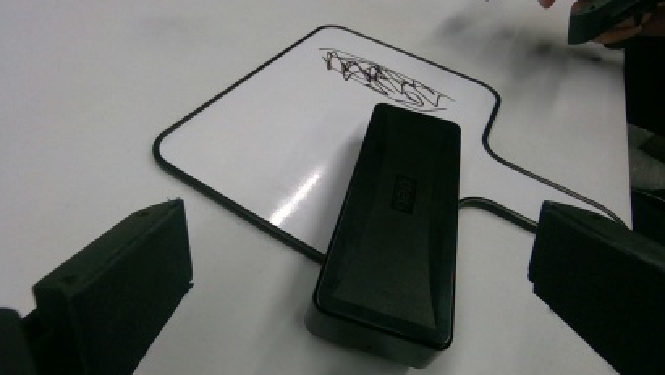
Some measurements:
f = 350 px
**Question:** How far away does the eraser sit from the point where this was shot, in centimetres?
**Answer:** Roughly 14.0 cm.

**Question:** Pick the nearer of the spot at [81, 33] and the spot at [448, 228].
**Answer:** The spot at [448, 228].

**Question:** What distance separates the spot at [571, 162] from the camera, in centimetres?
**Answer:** Roughly 23.4 cm.

